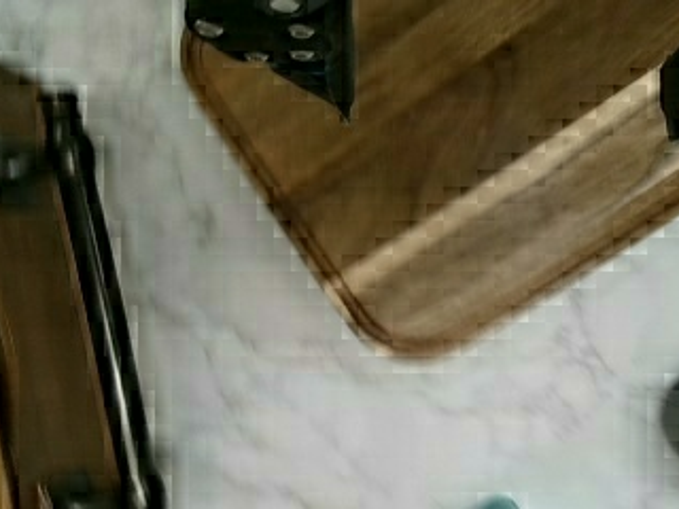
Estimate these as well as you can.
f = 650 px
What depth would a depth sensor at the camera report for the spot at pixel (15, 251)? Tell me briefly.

Close to 418 mm.

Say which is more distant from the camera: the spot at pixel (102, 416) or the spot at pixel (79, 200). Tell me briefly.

It's the spot at pixel (102, 416).

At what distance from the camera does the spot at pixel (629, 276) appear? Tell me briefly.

Looks like 438 mm.

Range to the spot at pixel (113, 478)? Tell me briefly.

That's 467 mm.

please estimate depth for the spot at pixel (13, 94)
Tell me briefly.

467 mm or so.

